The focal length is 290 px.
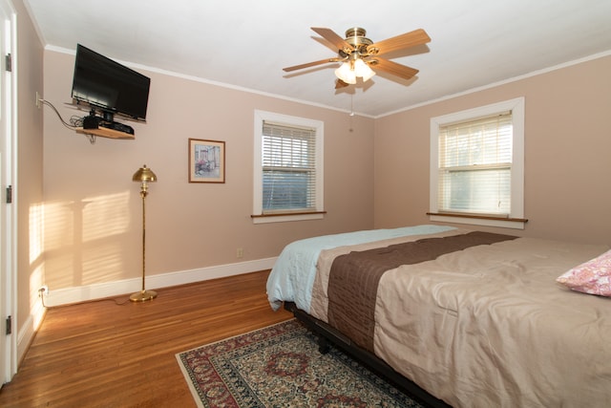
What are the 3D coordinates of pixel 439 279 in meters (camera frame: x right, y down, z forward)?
(0.65, 0.37, 1.39)

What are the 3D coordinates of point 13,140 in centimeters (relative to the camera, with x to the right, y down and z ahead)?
(-181, -39, 177)

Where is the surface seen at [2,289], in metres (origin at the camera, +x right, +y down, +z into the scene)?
(-1.74, 0.49, 1.64)

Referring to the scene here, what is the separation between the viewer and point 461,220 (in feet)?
12.9

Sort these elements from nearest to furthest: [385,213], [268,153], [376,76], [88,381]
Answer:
[88,381], [376,76], [268,153], [385,213]

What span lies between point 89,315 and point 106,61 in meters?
2.24

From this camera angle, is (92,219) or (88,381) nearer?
(88,381)

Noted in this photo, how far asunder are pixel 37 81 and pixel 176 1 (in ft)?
4.85

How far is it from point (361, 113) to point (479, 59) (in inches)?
83.3

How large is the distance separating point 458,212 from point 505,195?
60cm

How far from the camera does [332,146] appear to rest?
15.1 feet

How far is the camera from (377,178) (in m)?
5.09

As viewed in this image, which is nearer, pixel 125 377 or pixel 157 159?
pixel 125 377

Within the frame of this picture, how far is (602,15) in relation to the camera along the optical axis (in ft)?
7.23

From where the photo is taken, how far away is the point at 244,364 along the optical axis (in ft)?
6.02

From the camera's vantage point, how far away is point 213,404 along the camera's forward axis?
1.49 m

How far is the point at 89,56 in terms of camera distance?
233cm

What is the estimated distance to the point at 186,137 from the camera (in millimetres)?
3379

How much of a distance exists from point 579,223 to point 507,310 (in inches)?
111

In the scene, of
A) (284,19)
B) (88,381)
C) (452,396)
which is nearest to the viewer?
(452,396)

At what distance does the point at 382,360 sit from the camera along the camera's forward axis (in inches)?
58.2

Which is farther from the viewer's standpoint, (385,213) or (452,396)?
(385,213)

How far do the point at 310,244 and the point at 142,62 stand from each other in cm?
265
